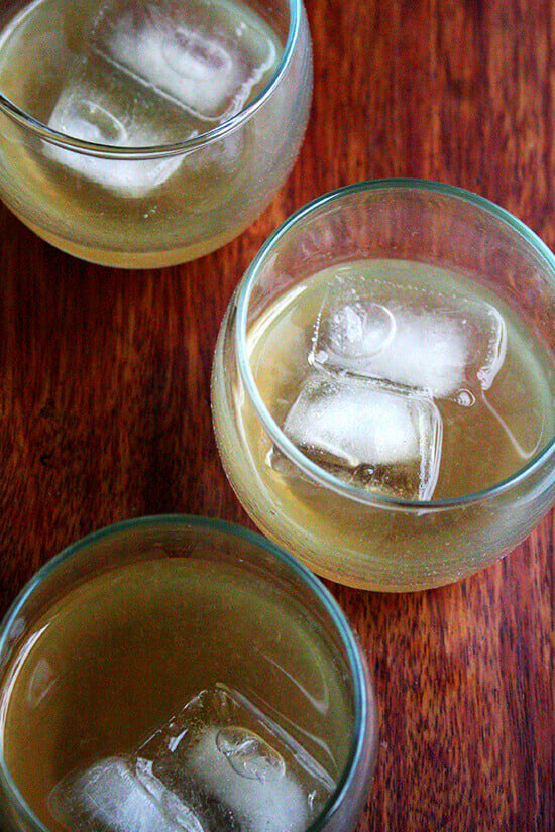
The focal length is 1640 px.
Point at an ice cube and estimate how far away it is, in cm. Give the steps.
Position in the image: (410, 340)
Edges: (317, 324), (503, 354)
Span in the image = sqrt((503 - 317)**2 + (354 - 324)**2) = 188 px
Physical span ~ 4.3 cm
Distance = focal length * physical span / span in the image = 1640 * 4.3 / 188 = 37.5 cm
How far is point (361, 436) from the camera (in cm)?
35.5
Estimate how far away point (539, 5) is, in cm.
42.3
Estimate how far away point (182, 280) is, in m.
0.39
